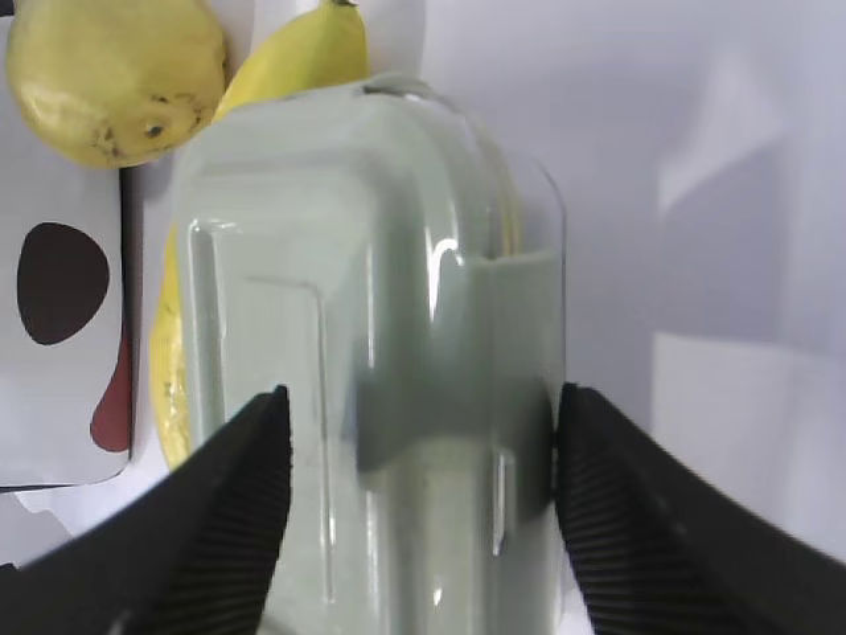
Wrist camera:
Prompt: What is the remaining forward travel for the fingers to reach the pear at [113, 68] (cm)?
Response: About 11.8cm

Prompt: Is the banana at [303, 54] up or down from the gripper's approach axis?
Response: Up

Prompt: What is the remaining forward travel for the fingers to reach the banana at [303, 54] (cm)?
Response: About 8.7cm

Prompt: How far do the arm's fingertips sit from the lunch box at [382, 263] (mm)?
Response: About 36mm

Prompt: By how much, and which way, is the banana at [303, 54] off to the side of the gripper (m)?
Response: Left by 0.029m

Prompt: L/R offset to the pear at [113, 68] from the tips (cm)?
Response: Left by 9.3cm

